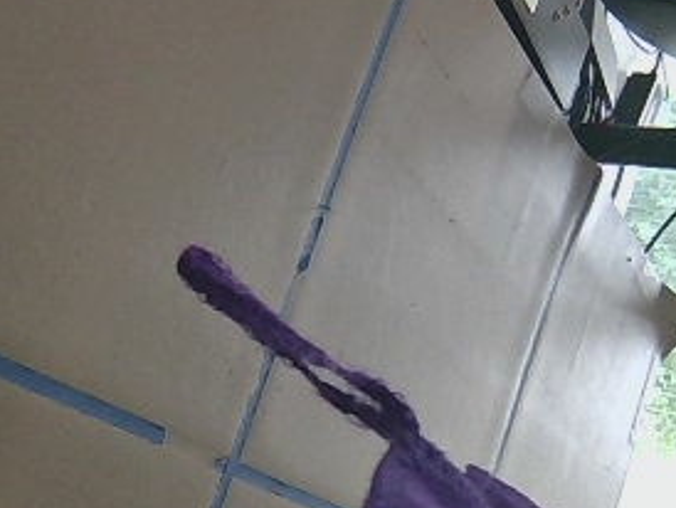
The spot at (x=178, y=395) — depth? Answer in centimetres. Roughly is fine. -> 64 centimetres
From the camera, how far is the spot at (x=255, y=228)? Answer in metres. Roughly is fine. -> 0.68 metres
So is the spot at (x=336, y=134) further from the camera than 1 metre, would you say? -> nope
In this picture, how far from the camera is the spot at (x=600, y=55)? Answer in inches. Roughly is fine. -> 49 inches
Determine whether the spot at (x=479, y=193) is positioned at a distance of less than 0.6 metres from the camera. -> nope
